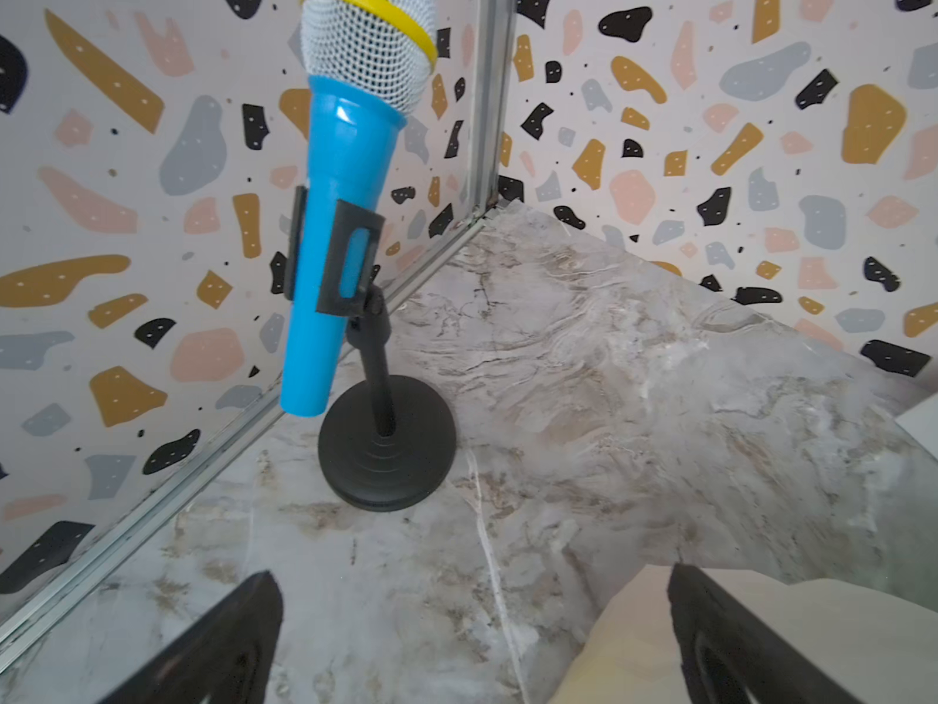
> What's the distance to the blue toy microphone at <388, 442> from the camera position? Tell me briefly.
That's 320 mm.
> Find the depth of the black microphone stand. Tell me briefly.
It's about 320 mm away.
